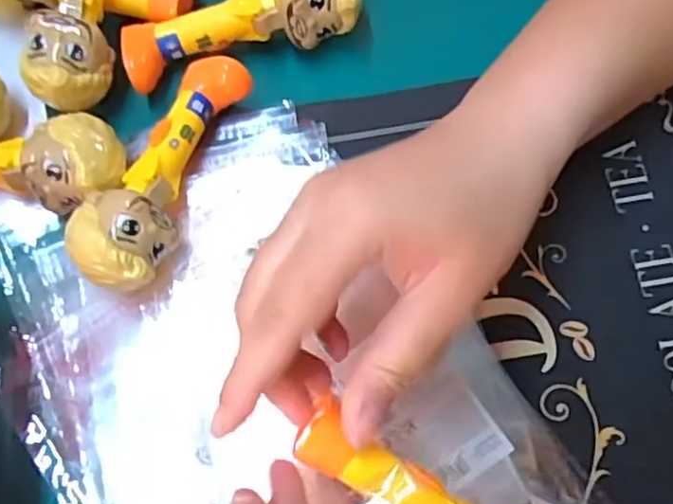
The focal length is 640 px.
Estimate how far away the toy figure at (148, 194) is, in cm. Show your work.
Opposite edges: (250, 75), (87, 279)
Physical size ~ 12.3 cm
Size in pixels = sqrt((250 - 87)**2 + (279 - 75)**2) = 261 px
Distance from the camera = focal length * physical size / size in pixels = 640 * 12.3 / 261 = 30.2 cm
